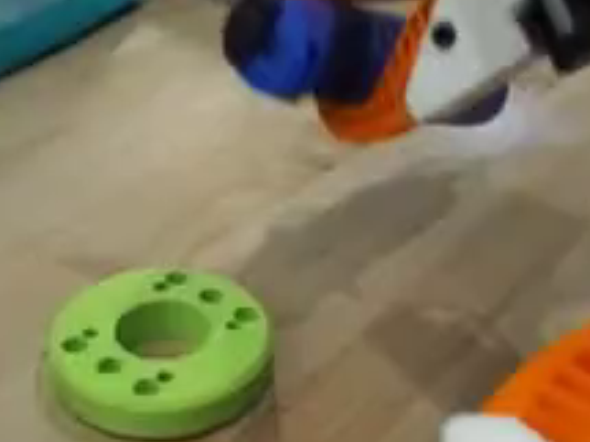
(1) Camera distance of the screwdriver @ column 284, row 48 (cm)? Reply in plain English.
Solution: The distance between the lens and the screwdriver @ column 284, row 48 is 36.8cm.
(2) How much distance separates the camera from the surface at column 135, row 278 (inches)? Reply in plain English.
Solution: In this image, the depth of the surface at column 135, row 278 is roughly 17.2in.
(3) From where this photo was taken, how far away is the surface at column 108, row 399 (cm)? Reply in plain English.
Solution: From the lens, the surface at column 108, row 399 is about 37.7cm away.
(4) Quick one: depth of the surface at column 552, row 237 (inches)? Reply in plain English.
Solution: In camera coordinates, the surface at column 552, row 237 has a depth of 20.4in.
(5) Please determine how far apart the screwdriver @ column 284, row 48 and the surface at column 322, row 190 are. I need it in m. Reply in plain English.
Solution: The actual distance between the screwdriver @ column 284, row 48 and the surface at column 322, row 190 is close to 0.183m.
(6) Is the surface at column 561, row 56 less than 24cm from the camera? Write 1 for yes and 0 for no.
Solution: 0
